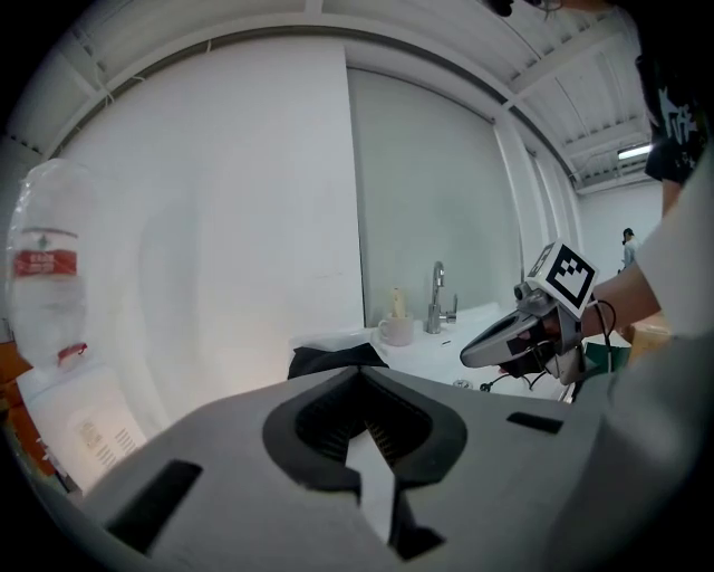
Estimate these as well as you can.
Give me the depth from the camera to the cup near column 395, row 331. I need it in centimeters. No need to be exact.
50
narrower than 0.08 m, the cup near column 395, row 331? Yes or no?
No
